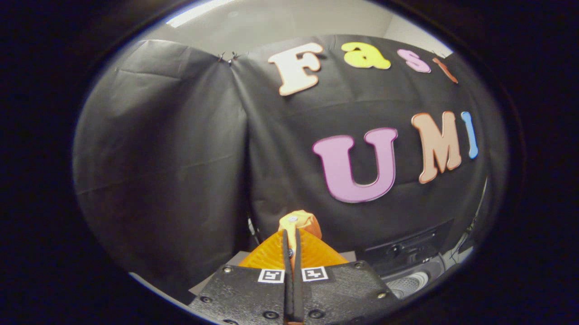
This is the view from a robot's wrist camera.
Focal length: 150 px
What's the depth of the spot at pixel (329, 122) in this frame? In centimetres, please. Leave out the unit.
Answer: 49.3
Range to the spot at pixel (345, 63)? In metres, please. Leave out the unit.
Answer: 0.429
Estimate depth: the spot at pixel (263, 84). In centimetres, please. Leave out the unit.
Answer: 53.2
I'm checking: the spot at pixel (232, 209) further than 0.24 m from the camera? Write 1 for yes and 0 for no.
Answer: 1
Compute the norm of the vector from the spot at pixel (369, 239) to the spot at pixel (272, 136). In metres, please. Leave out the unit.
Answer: 0.649
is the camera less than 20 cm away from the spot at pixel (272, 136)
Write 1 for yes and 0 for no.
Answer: 0
